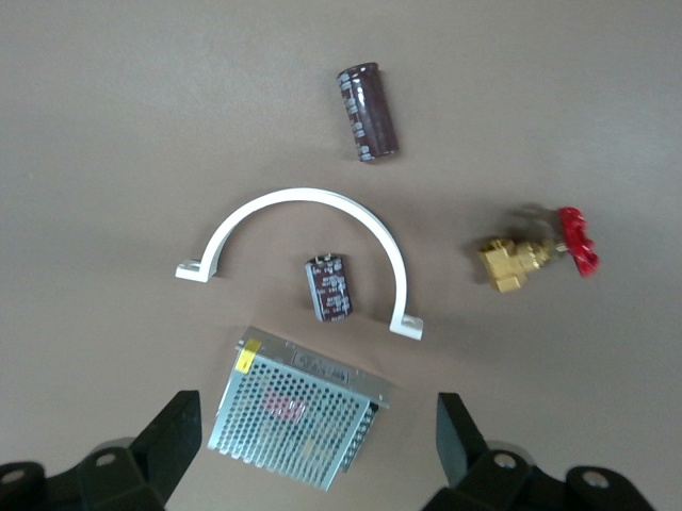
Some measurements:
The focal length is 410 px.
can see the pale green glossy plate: no
